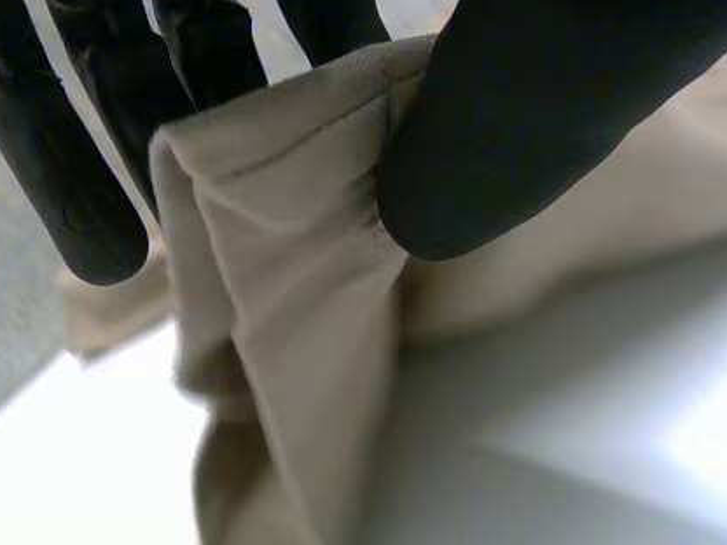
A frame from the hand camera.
**If I'm looking through this camera, how far away is the surface at <44, 362>, in mm?**
That's 557 mm.

**Distance of the surface at <7, 484> relative to the surface at <268, 34>, in mm?**
roughly 466 mm

**Work out how far the surface at <16, 252> is from the camera's viewpoint. In mm, please.**
Roughly 542 mm from the viewpoint.

**Determine the distance from the surface at <84, 374> to the surface at <16, 252>. In mm, please.**
Around 143 mm.

**Is it the case that the surface at <268, 34> is closer to the camera than the surface at <30, 271>? (Y/N)**
N.

**Between the surface at <58, 395> and the surface at <30, 271>, how far is it, in mm?**
roughly 131 mm

**Checking: how far is the surface at <58, 395> from my camera right now, in mm?**
Estimated at 474 mm.

**i need the depth for the surface at <84, 374>
In mm, please.**
473 mm.

